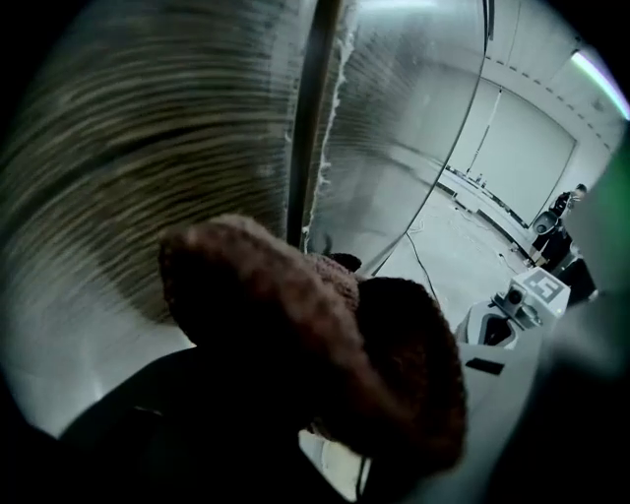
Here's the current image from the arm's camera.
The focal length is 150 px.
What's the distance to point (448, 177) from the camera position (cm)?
Roughly 225.7 cm.
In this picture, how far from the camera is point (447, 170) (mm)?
Around 2236 mm.
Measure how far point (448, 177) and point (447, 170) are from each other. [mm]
Approximately 148 mm.
